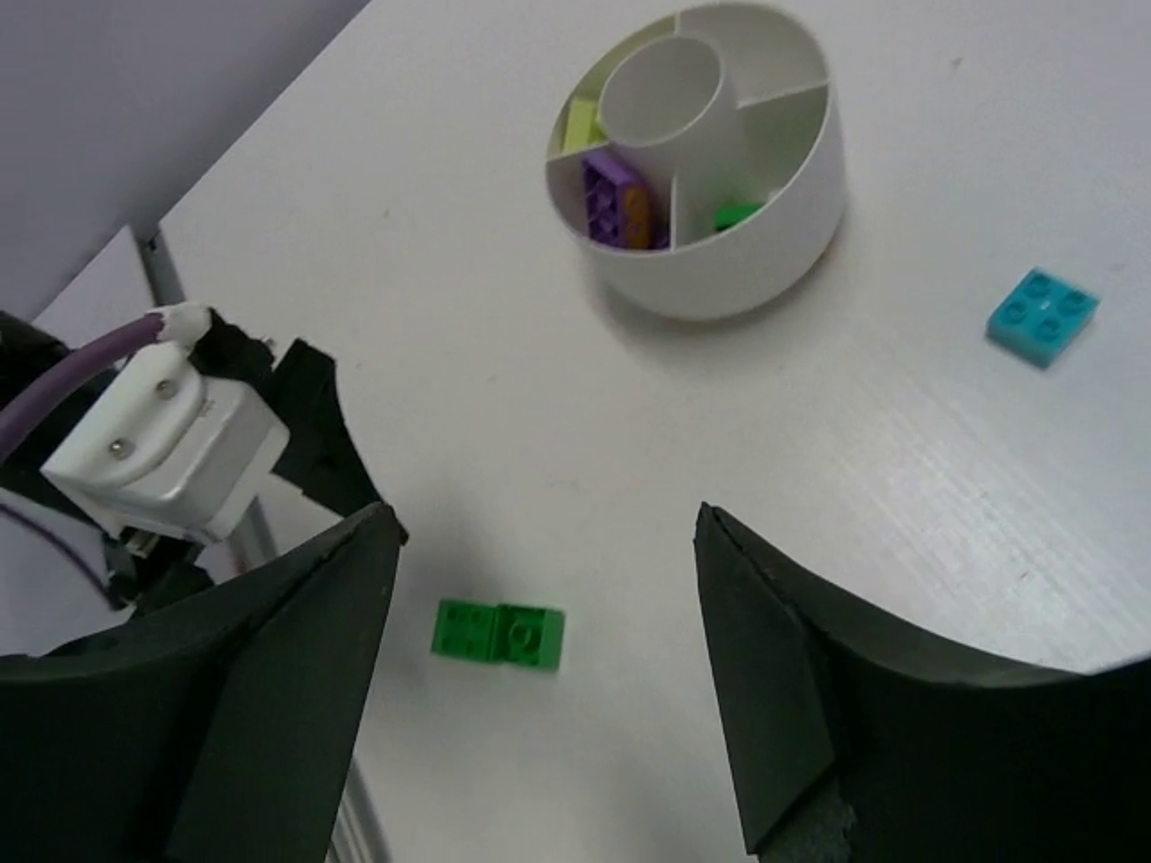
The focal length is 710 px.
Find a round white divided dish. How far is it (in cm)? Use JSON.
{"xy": [709, 103], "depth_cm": 34.2}
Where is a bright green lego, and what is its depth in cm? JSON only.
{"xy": [732, 214], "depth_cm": 34.2}
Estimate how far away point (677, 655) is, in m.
0.362
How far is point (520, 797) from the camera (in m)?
0.374
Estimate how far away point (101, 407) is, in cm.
19.3
